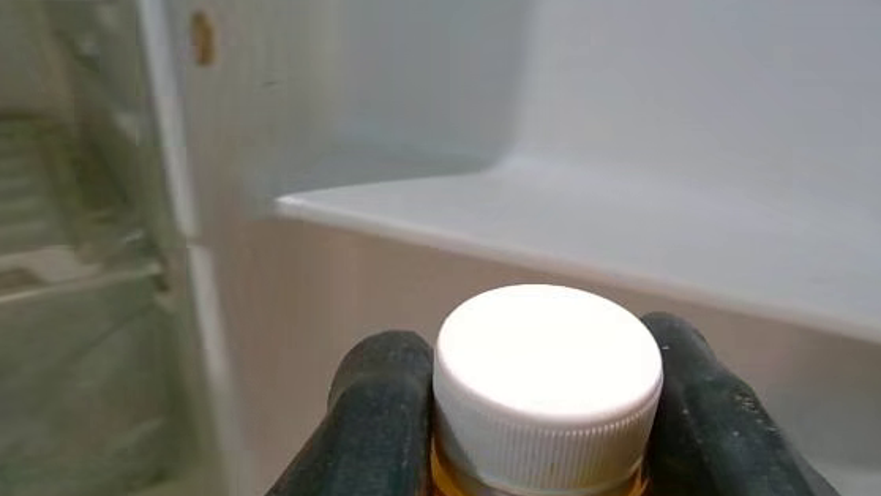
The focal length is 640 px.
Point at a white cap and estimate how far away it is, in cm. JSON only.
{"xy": [547, 372], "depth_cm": 7.3}
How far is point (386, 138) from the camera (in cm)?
27.6
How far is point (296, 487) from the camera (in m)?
0.062
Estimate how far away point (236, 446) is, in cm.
40.4
